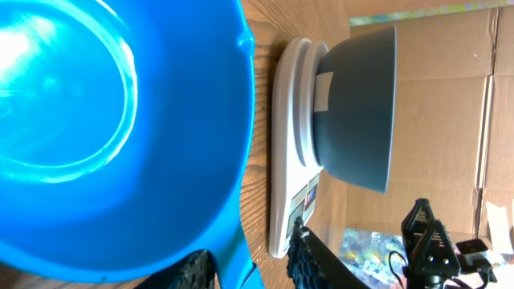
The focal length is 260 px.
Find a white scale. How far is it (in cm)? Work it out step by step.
Location: (297, 168)
Opposite edges: (294, 219), (302, 39)
Size in pixels = sqrt((302 - 294)^2 + (219 - 39)^2) = 180 px
True size: about 18.2 cm
Depth = focal length * true size / size in pixels = 260 * 18.2 / 180 = 26.3 cm
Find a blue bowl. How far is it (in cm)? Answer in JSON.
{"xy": [127, 93], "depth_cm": 10.5}
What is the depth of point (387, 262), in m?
1.053
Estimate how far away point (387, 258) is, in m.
1.050
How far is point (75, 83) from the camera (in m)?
0.087
